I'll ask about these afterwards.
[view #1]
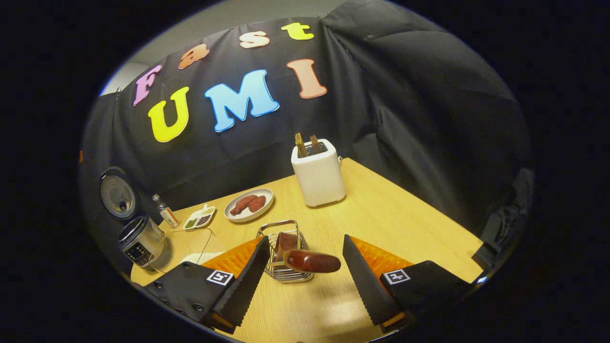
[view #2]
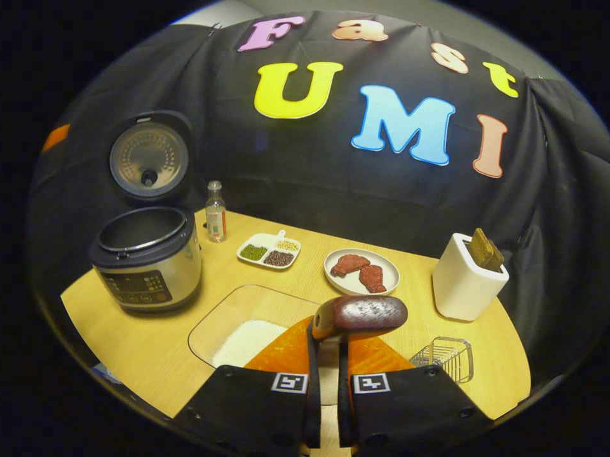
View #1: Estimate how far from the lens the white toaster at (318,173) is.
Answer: Approximately 37.2 cm.
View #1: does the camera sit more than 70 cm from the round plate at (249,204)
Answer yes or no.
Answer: no
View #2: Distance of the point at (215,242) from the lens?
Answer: 57.8 cm or so.
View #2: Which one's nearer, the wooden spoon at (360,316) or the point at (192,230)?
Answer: The wooden spoon at (360,316) is closer.
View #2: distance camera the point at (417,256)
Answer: Somewhere near 61.7 cm.
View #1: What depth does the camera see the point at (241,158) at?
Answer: That's 73.1 cm.
